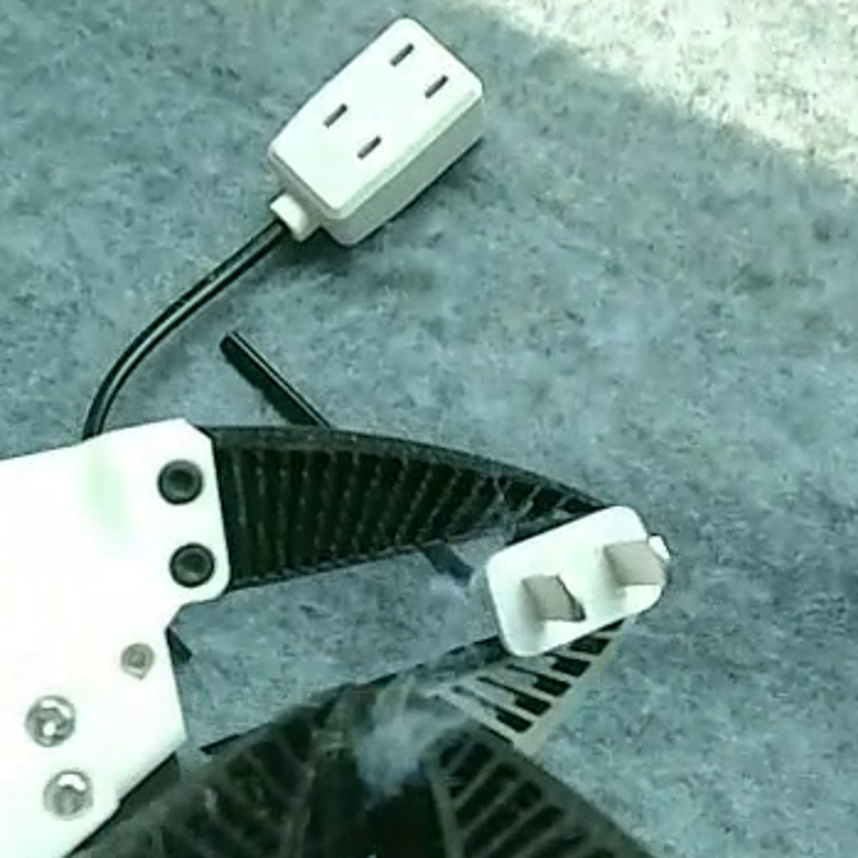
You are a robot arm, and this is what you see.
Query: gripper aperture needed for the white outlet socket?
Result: 0.034 metres.
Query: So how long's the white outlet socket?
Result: 0.057 metres.
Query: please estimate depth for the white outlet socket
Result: 0.265 metres.
